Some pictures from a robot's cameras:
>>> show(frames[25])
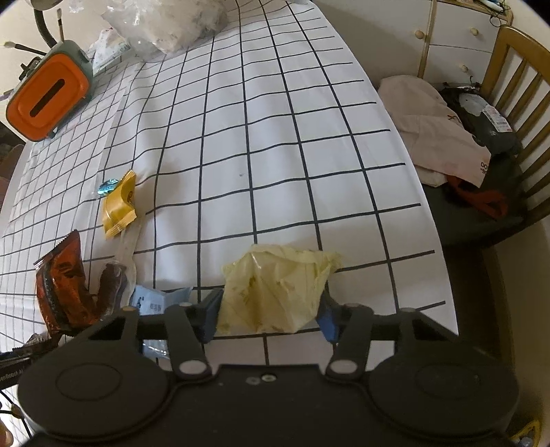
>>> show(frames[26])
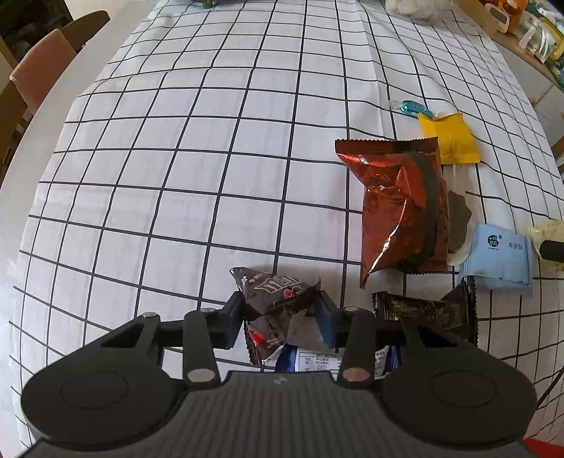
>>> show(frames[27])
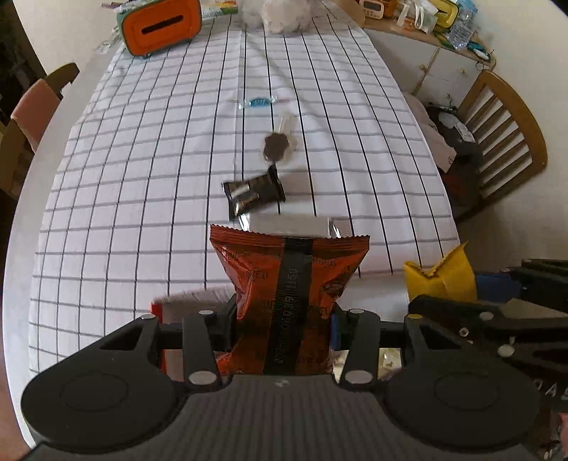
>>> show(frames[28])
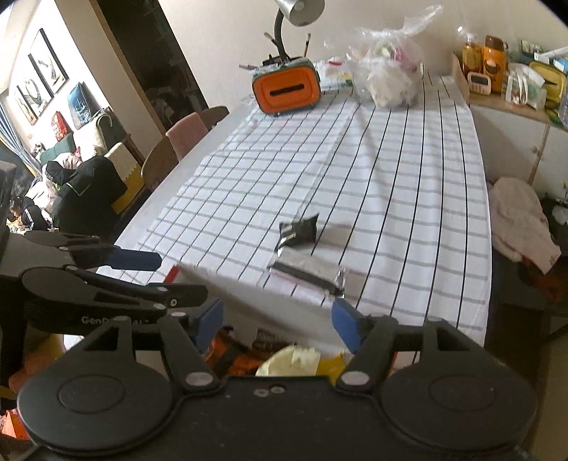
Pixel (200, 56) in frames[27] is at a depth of 47.9 cm.
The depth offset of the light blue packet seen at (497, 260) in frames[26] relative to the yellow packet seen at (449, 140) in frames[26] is -2.6 cm.
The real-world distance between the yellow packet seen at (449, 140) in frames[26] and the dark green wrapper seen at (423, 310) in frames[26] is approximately 15.5 cm.
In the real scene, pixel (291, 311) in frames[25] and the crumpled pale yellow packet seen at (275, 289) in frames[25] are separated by 1.4 cm, point to point.
